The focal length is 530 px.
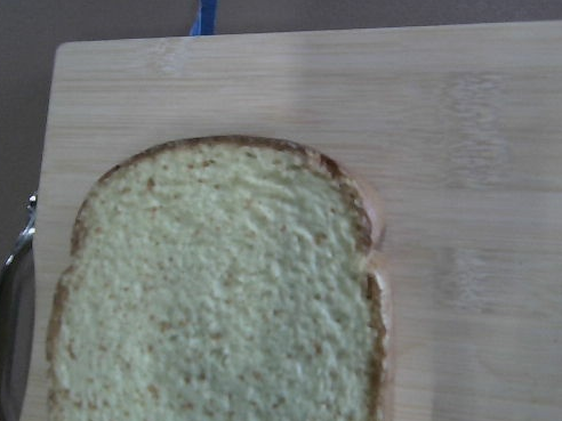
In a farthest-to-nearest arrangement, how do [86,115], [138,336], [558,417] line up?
[86,115] → [138,336] → [558,417]

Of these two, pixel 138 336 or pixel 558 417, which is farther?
pixel 138 336

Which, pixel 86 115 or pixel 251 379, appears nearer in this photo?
pixel 251 379

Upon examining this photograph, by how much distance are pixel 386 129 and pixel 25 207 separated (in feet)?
0.52

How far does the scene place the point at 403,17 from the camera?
190 millimetres

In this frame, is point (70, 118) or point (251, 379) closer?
point (251, 379)

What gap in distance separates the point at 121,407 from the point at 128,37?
14.8 centimetres

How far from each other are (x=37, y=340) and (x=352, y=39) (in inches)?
6.39

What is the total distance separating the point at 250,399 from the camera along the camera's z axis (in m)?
0.16

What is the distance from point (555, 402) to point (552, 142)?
0.08 meters

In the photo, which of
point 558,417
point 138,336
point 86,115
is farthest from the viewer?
point 86,115

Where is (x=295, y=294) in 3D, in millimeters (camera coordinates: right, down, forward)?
(4, 26, 161)

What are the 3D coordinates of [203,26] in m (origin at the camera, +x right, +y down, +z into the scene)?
(-0.031, -0.075, 0.217)

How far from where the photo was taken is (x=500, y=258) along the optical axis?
162 millimetres

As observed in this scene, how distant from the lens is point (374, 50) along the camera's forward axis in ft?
0.60

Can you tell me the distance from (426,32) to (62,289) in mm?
151

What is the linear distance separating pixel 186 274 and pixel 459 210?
90 mm

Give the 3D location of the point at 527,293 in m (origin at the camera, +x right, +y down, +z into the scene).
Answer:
(0.076, 0.026, 0.159)

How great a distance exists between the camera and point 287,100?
19.0cm

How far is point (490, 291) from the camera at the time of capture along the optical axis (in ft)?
0.53

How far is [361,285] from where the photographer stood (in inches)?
6.13

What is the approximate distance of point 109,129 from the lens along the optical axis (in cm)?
20.9

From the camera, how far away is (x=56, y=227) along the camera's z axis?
0.21 m
